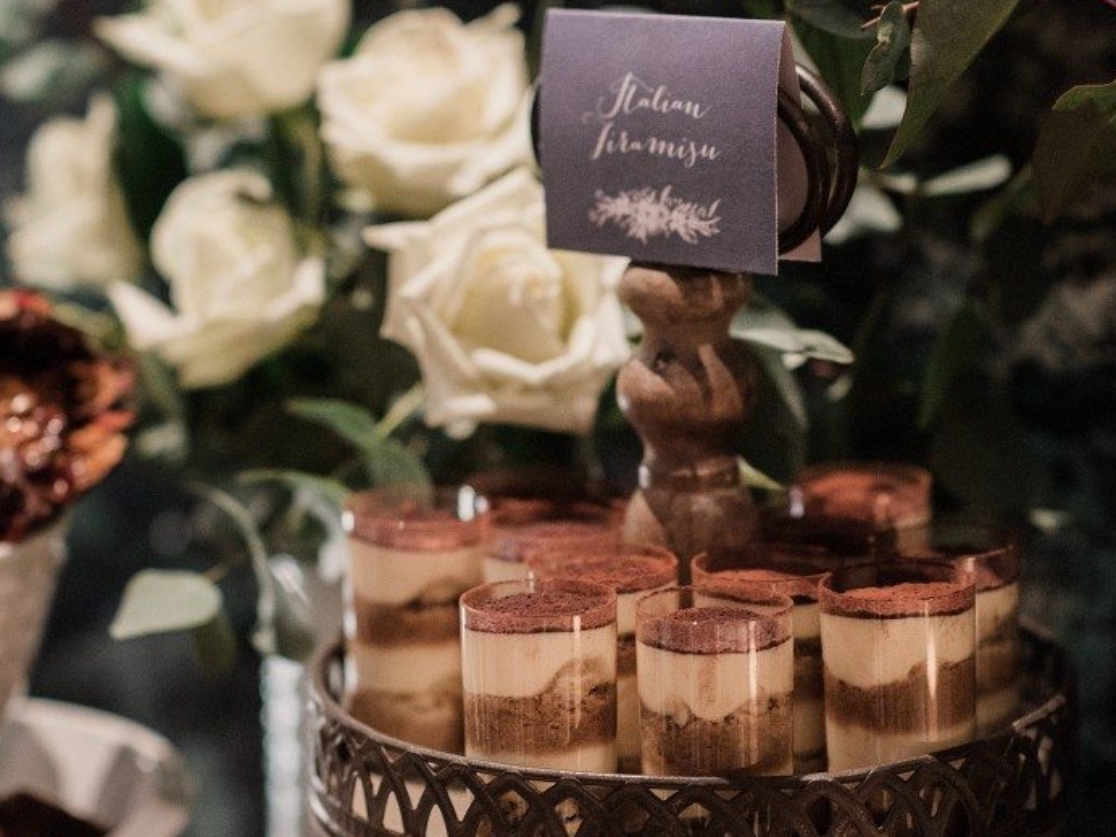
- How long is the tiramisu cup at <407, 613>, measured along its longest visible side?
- Around 8.4 cm, longest side.
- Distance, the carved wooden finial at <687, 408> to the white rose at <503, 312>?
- Approximately 10.8 cm.
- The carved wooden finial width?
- Somewhere near 4.4 cm.
